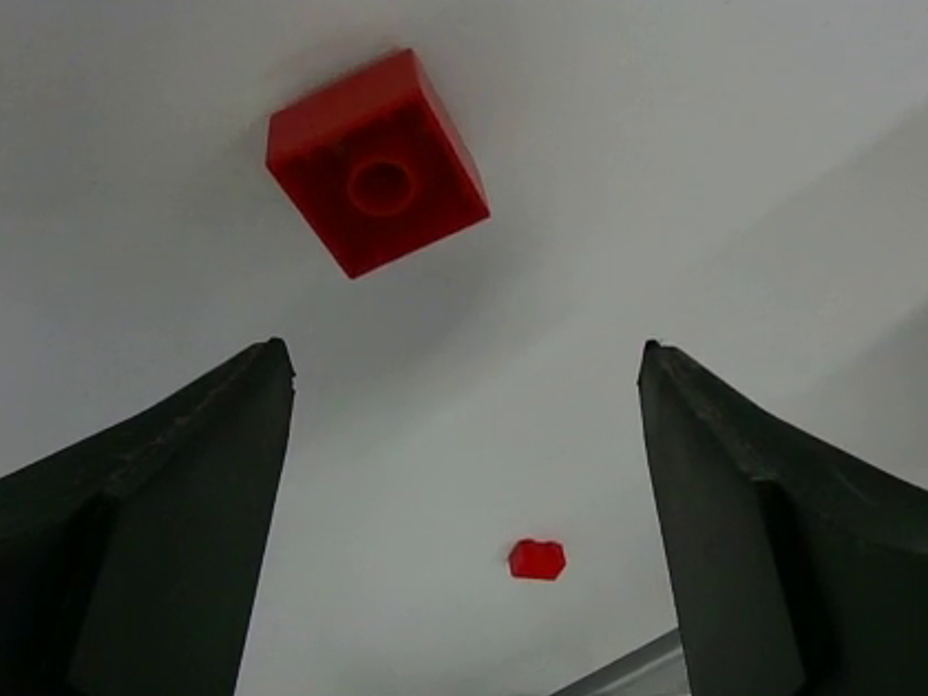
Operator: Planning a pinch grasp on the red square brick at pixel (x=367, y=153): how wide is it?
Robot: 3 centimetres
Operator: What's the range from the camera to the red square brick at pixel (x=367, y=153)?
Robot: 16 centimetres
